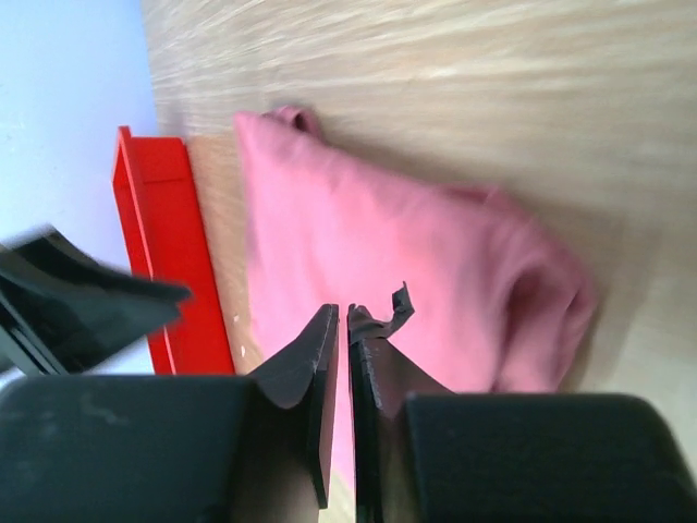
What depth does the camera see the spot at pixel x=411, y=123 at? ~20.9 cm.
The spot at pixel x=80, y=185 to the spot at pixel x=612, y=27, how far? ~82.0 cm.
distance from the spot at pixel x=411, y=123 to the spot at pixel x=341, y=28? ~8.0 cm.
